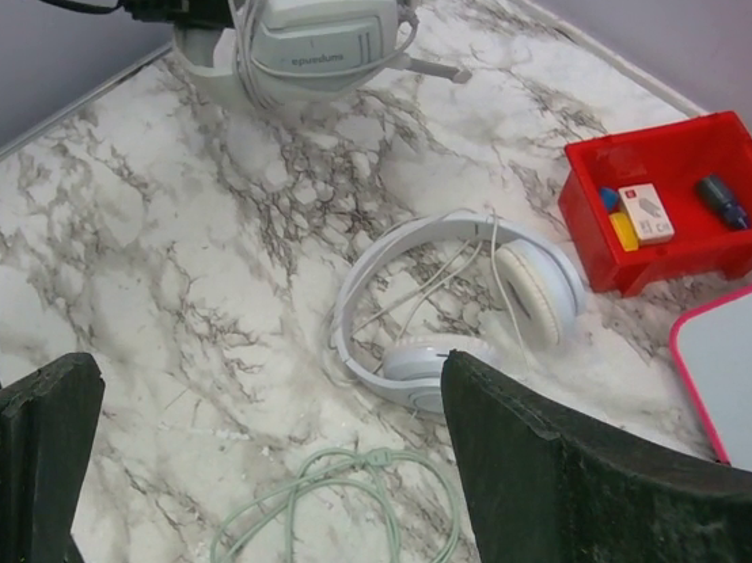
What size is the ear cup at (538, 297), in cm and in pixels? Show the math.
True size ≈ 8.6 cm
Edge pixels: (510, 242), (560, 340)
Size in the image = sqrt((560 - 510)^2 + (340 - 242)^2) = 110 px
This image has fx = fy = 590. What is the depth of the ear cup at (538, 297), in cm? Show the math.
Depth = focal length * true size / size in the image = 590 * 8.6 / 110 = 46.1 cm
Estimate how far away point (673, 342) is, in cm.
46.5
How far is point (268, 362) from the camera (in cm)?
54.2
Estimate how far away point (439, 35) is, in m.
0.683
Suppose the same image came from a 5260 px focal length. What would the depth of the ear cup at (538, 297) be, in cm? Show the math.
Depth = focal length * true size / size in the image = 5260 * 8.6 / 110 = 411.2 cm
